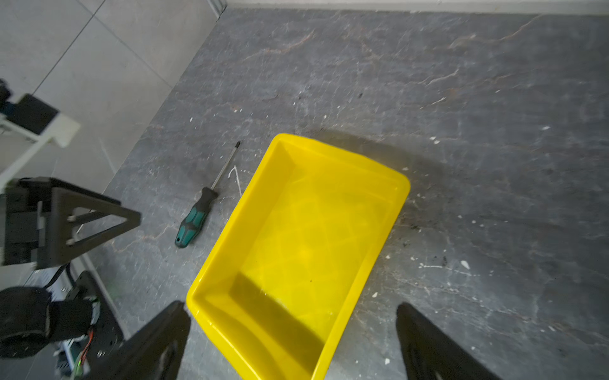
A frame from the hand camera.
In the left-right direction, the screwdriver near (191, 224) is displaced from the claw by 17.3 cm left.
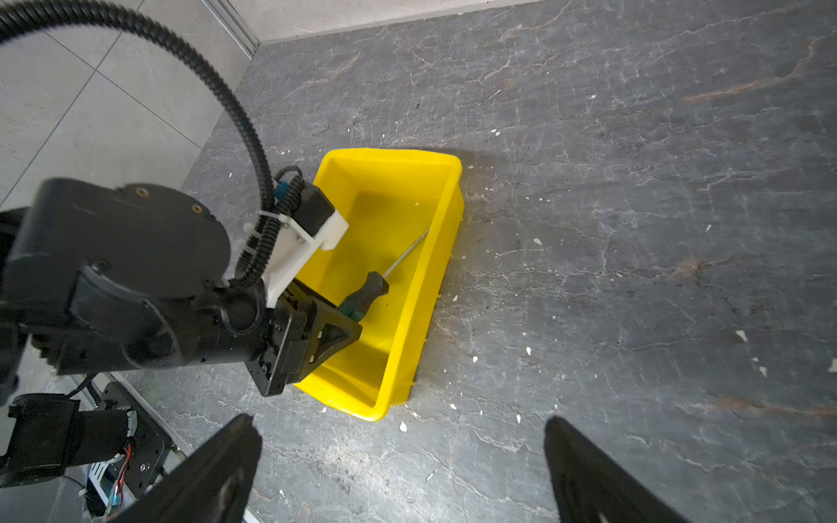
In the left-right direction, the screwdriver near (355, 306) is displaced from the claw by 4.6 cm left.
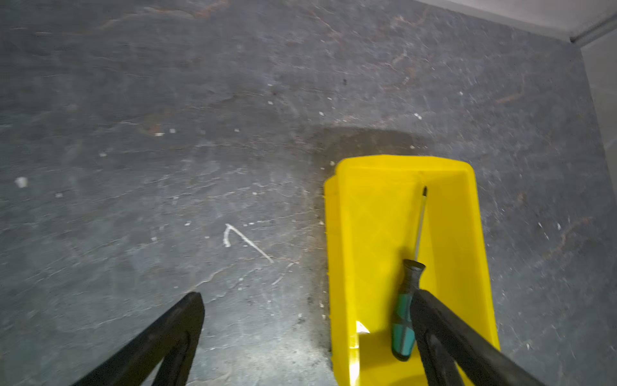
In the left-right direction, the screwdriver near (403, 336) is displaced from the claw by 11.6 cm right.
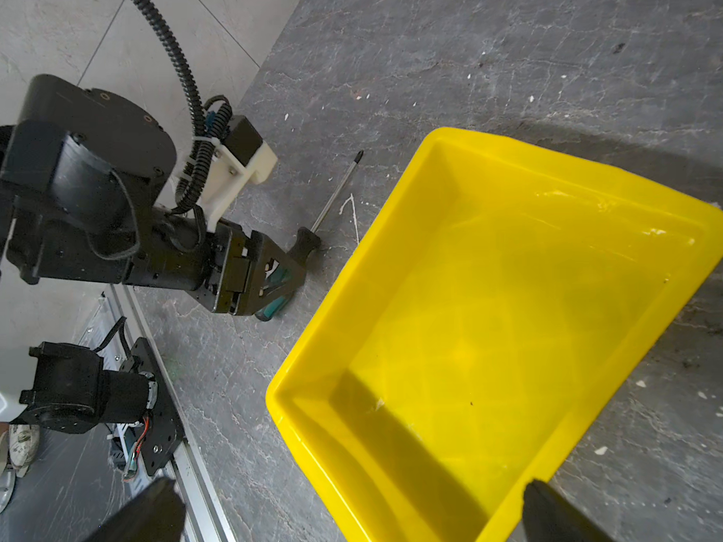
In the left-right direction, the screwdriver near (308, 241) is displaced from the claw by 4.7 cm left.
